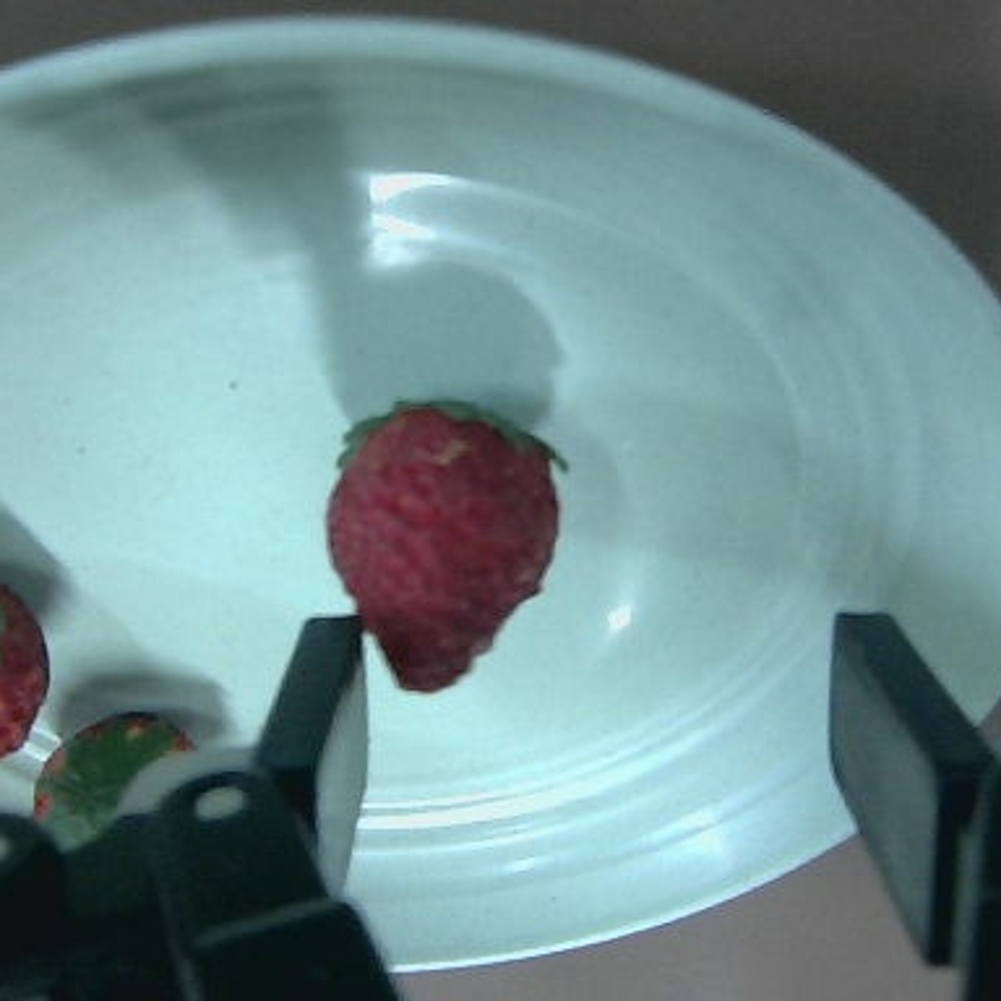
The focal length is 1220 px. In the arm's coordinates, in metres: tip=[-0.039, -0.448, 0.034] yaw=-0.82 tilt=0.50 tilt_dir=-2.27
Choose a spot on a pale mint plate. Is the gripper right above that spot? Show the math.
Pale mint plate: at (61, 329)
Where the gripper would land: (578, 500)
Offset right in the picture ≈ -0.066 m
Offset up in the picture ≈ 0.039 m
Picture right, in the arm's axes = (cos(yaw), sin(yaw)) = (cos(-0.82), sin(-0.82)) = (0.682, -0.731)
Picture up, in the arm's axes = (-sin(yaw), cos(yaw)) = (0.731, 0.682)
Move = offset right * picture right + offset up * picture up = -0.066 * (0.682, -0.731) + 0.039 * (0.731, 0.682) = (-0.017, 0.075) m
Goal = tip + move = (-0.039, -0.448) + (-0.017, 0.075) = (-0.056, -0.373) m
Distance to move = sqrt((-0.017)^2 + 0.075^2) = 0.077 m
Lined up (within 0.02 m)? 0.077 >= 0.02, so no
